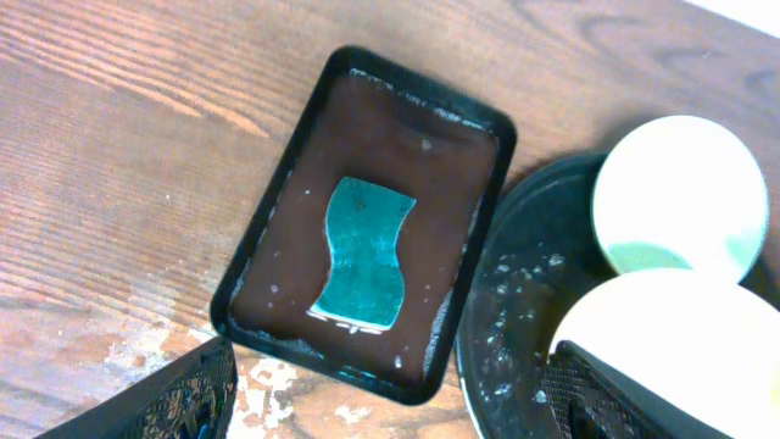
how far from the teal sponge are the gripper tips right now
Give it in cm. 25.3 centimetres
